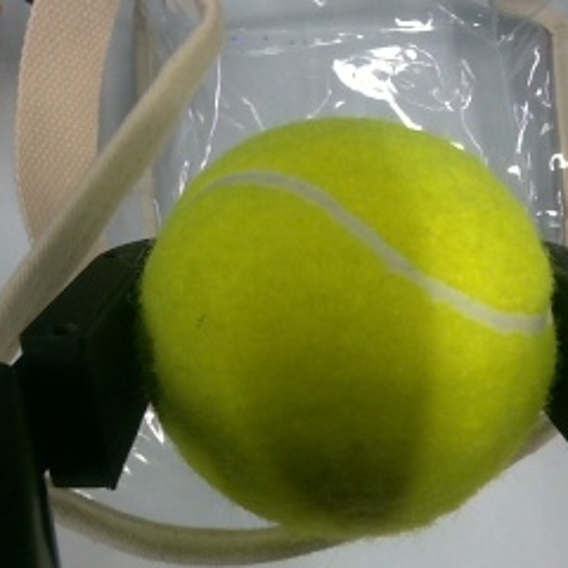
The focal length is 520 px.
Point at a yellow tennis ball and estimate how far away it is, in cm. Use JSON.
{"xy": [349, 278], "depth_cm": 6.7}
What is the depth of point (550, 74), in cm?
30.3
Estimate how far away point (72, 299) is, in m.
0.080
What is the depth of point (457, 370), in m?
0.067
